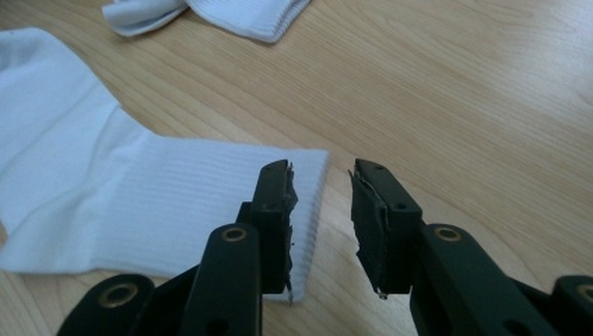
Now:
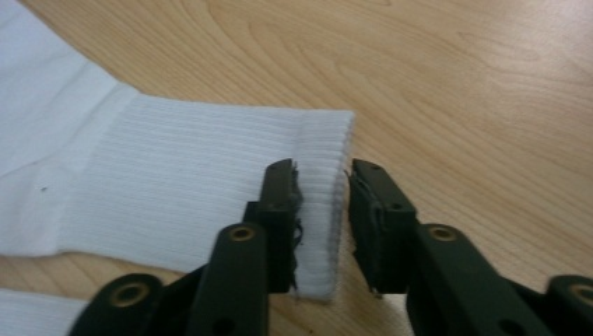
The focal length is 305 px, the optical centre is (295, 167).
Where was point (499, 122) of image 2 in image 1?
[502, 53]
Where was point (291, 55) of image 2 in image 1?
[353, 13]
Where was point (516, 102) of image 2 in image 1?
[514, 42]
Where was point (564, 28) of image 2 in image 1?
out of view
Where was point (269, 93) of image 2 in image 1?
[338, 35]
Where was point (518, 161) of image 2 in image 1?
[514, 76]
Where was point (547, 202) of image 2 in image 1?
[533, 99]
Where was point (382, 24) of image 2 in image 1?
out of view
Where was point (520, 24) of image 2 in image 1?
out of view
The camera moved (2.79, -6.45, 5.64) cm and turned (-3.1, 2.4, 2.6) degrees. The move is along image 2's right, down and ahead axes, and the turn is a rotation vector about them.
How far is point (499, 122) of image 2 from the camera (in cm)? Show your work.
In image 1: (502, 53)
Lens distortion: small
Corrected for the turn = (502, 53) rotated by (3.1, -2.4, -2.6) degrees = (483, 28)
Shift in y = 28 - 122 = -94 px
Pixels from centre = 28 - 167 = -139 px
Depth = (focal length × move down - pixels from centre × move ahead) / shift = (305 × (-6.45) - (-139) × 5.64) / (-94) = (-1967.25 - (-783.96)) / (-94) = -1183.29 / (-94) = 12.6 cm
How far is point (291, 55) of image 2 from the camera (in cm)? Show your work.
In image 1: (353, 13)
Lens distortion: small
Corrected for the turn = (353, 13) rotated by (3.1, -2.4, -2.6) degrees = (334, -9)
Shift in y = -9 - 55 = -64 px
Pixels from centre = -9 - 167 = -176 px
Depth = (focal length × move down - pixels from centre × move ahead) / shift = (305 × (-6.45) - (-176) × 5.64) / (-64) = (-1967.25 - (-992.64)) / (-64) = -974.61 / (-64) = 15.2 cm
